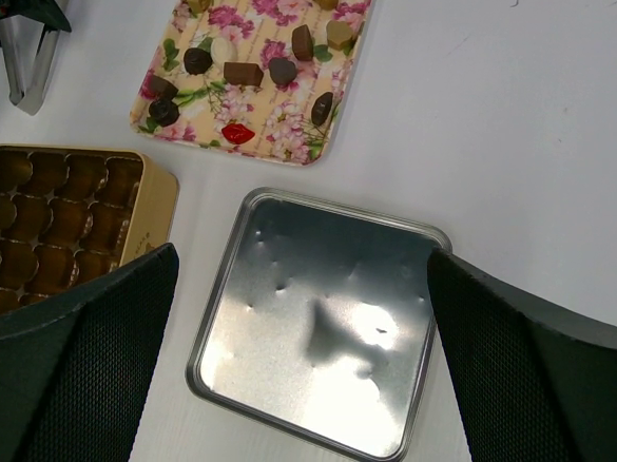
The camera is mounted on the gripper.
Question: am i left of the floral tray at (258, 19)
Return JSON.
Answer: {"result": false}

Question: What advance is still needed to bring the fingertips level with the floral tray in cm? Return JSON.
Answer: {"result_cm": 35.1}

